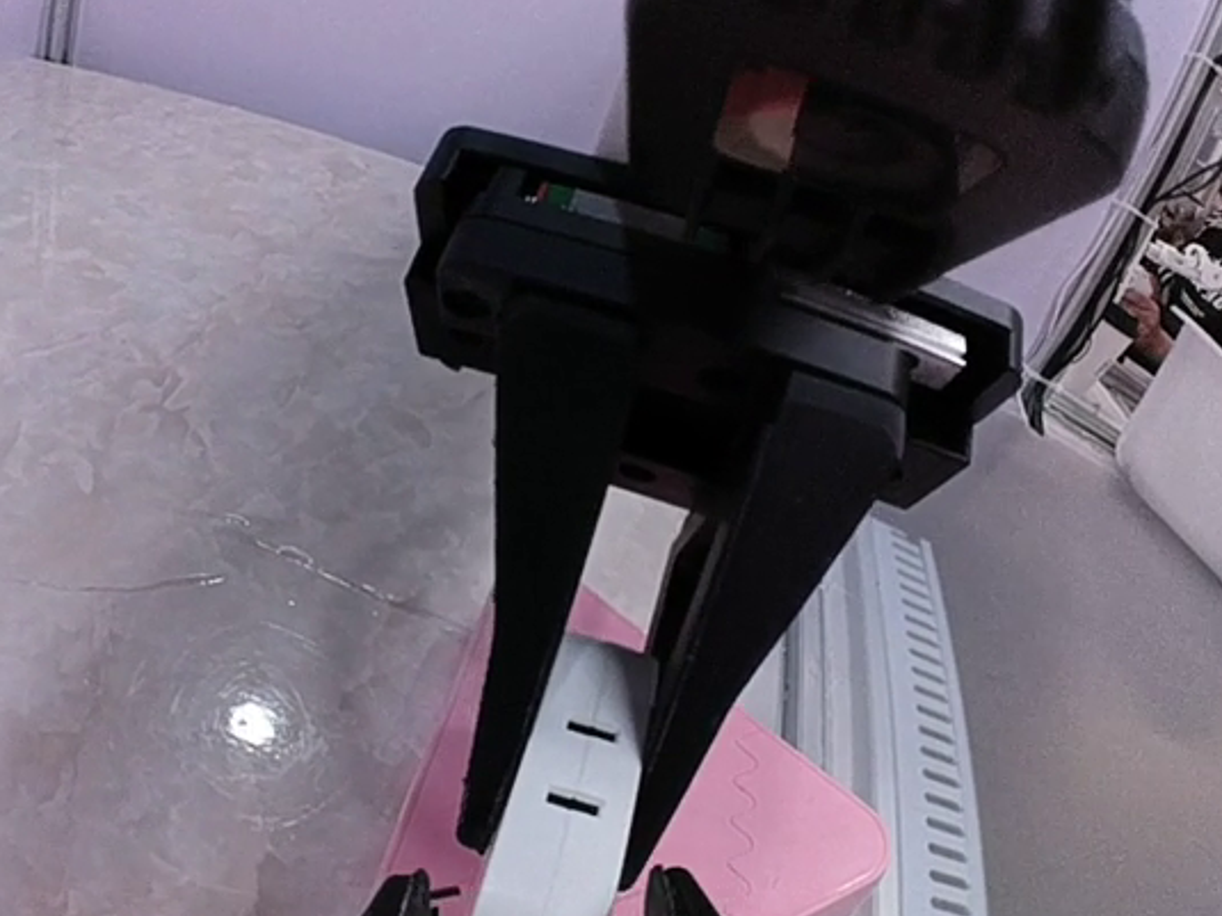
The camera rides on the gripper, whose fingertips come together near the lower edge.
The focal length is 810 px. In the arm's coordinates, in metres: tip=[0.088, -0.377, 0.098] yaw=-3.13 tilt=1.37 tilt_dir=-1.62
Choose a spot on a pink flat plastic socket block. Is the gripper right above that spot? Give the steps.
Pink flat plastic socket block: pixel (780, 832)
Spot straight below the gripper: (538, 902)
Offset right in the picture ~ 0.072 m
Offset up in the picture ~ 0.042 m
Picture right, in the arm's axes = (cos(yaw), sin(yaw)) = (cos(-3.13), sin(-3.13)) = (-1.000, -0.012)
Picture up, in the arm's axes = (-sin(yaw), cos(yaw)) = (0.012, -1.000)
Move = offset right * picture right + offset up * picture up = 0.072 * (-1.000, -0.012) + 0.042 * (0.012, -1.000) = (-0.071, -0.043) m
Target = tip + move = (0.088, -0.377) + (-0.071, -0.043) = (0.017, -0.420) m
Length of the move = sqrt((-0.071)**2 + (-0.043)**2) = 0.083 m
Lined up (within 0.02 m)? 0.083 >= 0.02, so no
